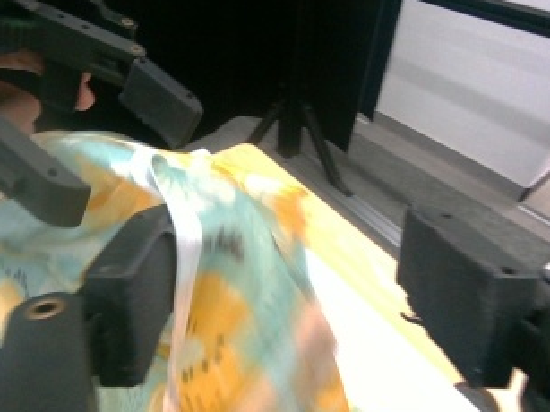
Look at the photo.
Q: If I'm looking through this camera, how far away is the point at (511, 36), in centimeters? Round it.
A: 141 cm.
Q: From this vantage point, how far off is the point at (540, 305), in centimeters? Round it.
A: 7 cm.
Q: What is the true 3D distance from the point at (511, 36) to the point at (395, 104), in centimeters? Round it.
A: 56 cm.
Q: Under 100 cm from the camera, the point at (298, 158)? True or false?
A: False.
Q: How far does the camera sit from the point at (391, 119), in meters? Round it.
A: 1.95 m.
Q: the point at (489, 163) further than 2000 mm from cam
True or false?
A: False.
